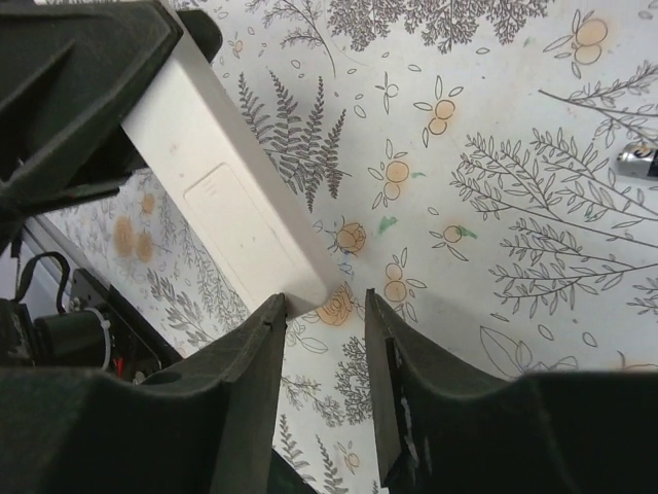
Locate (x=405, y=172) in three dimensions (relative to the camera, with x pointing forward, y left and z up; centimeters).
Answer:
(20.2, -3.8, 4.0)

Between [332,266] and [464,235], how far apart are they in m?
0.072

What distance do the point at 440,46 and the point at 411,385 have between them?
17.1cm

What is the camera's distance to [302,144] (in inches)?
9.57

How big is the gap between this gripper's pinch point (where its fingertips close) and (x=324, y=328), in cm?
9.3

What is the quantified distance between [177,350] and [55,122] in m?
0.236

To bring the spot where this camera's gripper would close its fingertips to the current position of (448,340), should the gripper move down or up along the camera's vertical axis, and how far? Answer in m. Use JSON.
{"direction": "down", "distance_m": 0.023}

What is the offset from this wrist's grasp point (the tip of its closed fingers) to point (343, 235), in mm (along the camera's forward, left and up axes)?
(77, -9, 28)

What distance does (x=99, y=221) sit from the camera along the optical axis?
1.379ft

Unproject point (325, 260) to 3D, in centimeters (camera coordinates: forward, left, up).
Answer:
(14.7, 0.1, -0.3)

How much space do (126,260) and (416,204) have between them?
0.994 feet

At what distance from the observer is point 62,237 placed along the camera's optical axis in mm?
487

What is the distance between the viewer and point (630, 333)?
0.486 ft

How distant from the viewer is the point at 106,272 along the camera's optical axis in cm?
41.2

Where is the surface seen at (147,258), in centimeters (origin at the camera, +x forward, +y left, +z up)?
(36.0, 16.3, -0.7)

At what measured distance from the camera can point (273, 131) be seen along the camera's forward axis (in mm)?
257

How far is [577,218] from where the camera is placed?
157 millimetres

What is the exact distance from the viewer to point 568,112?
0.518 feet

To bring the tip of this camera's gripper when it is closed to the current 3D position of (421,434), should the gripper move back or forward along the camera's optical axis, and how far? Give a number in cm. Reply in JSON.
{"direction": "back", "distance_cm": 8.7}

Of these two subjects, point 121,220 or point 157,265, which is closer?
point 157,265

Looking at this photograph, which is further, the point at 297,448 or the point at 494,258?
the point at 297,448

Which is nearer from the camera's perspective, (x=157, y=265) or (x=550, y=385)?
(x=550, y=385)

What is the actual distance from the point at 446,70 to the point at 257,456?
17.7cm

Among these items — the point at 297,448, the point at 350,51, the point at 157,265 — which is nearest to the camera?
the point at 350,51

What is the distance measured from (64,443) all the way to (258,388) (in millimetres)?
64

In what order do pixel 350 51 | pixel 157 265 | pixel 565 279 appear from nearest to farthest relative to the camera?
pixel 565 279 → pixel 350 51 → pixel 157 265

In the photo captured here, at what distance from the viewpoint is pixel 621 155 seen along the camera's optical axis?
0.145m
